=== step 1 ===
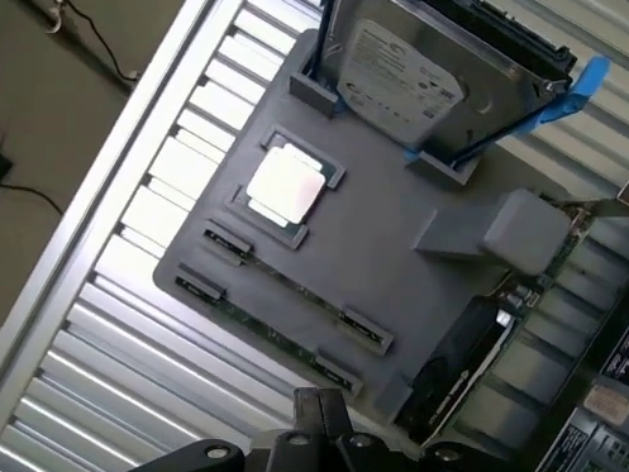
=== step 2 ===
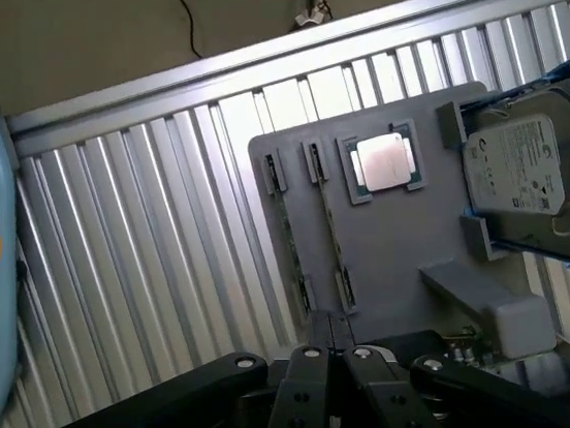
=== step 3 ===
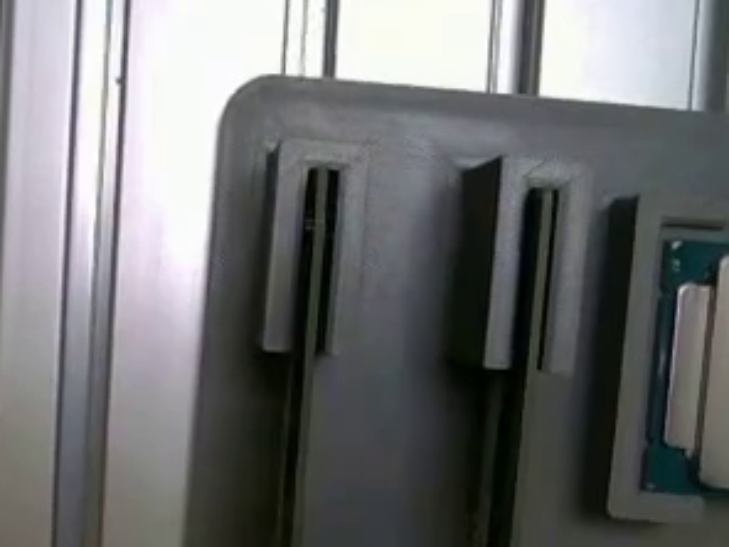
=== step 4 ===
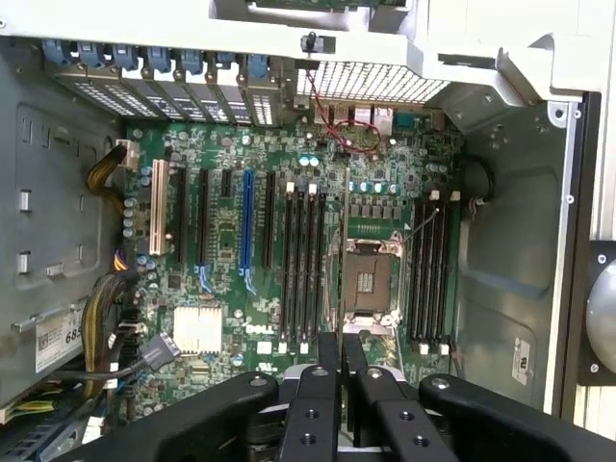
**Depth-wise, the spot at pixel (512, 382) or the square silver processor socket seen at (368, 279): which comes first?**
The spot at pixel (512, 382).

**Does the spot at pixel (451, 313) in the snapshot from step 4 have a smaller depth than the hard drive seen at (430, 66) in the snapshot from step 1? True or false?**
False.

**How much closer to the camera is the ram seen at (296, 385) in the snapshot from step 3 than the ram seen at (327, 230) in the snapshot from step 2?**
18.3 cm.

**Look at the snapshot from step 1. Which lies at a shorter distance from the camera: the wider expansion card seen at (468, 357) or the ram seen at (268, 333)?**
The wider expansion card.

